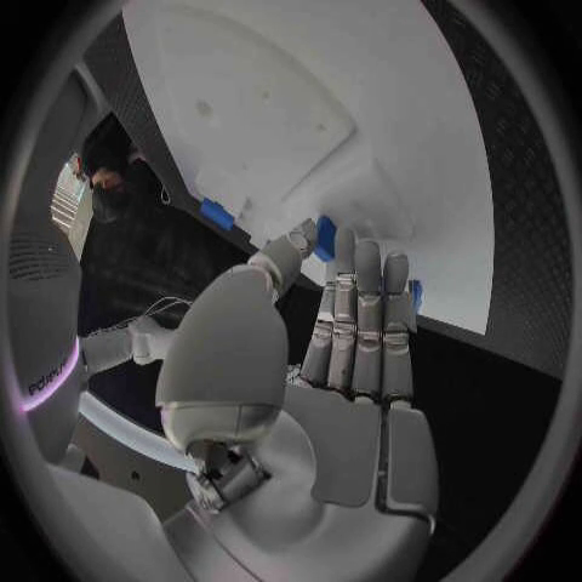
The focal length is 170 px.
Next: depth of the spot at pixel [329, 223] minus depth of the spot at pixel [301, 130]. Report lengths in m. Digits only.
0.058

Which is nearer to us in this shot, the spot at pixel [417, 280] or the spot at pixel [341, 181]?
spot at pixel [341, 181]

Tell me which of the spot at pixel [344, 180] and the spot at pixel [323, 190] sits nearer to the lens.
spot at pixel [344, 180]

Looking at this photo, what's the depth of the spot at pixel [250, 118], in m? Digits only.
0.074

